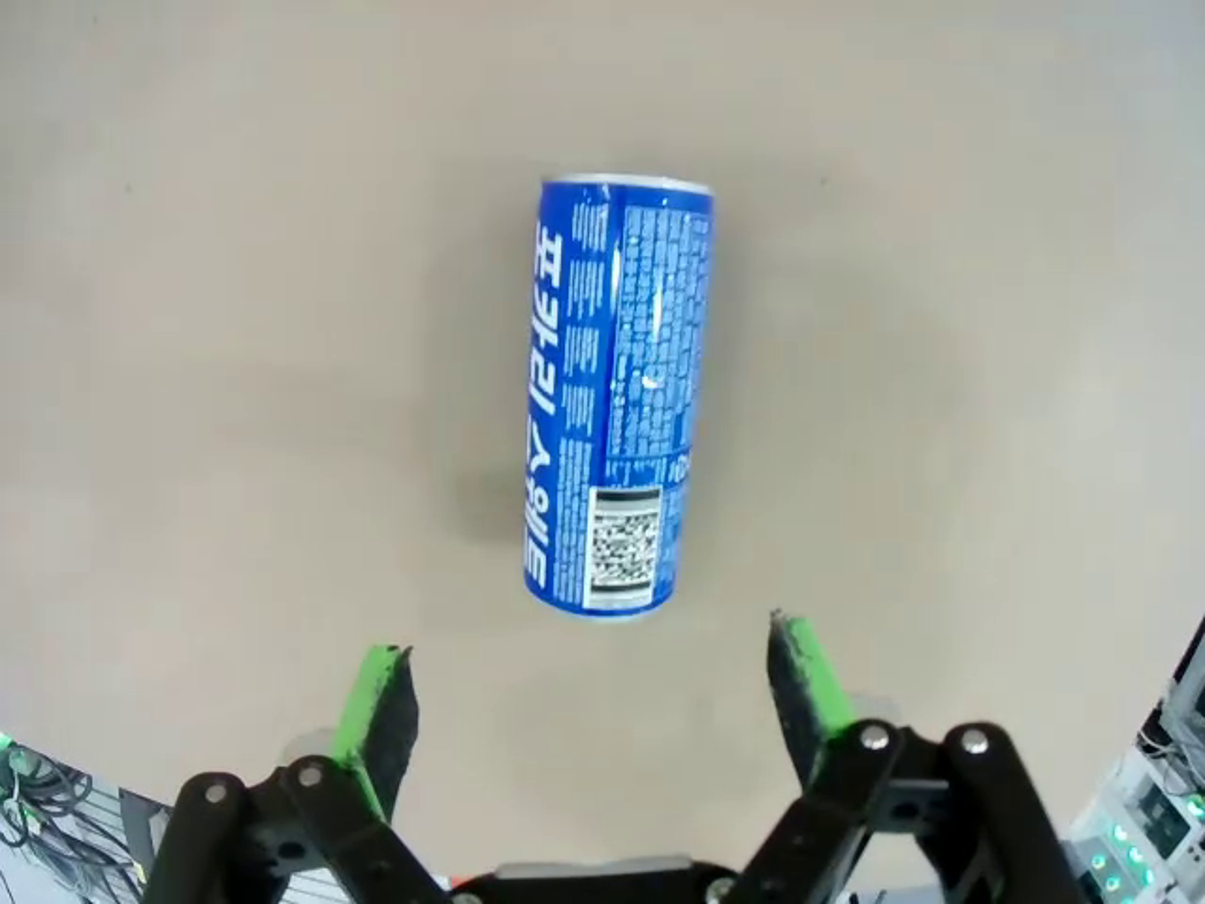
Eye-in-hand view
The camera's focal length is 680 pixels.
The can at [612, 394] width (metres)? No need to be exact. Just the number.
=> 0.05
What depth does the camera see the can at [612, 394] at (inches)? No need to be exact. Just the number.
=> 7
